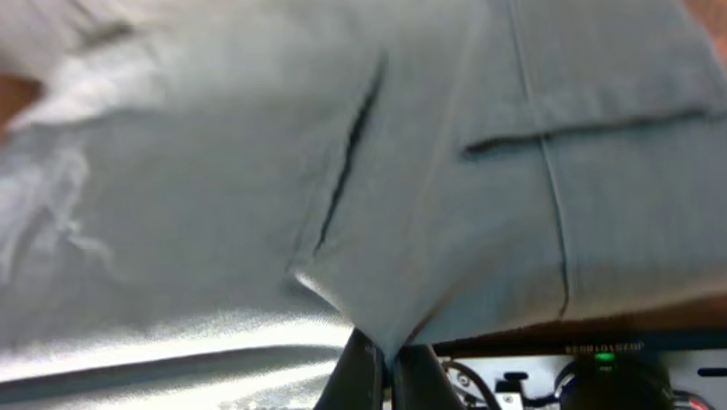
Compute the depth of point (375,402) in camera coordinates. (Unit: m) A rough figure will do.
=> Maybe 0.06 m.
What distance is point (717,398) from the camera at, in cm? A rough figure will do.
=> Close to 25 cm.
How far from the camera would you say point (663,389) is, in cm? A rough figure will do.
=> Depth: 24 cm.
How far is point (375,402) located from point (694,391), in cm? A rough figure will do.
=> I get 28 cm.
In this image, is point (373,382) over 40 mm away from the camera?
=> Yes
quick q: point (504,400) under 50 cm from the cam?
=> Yes
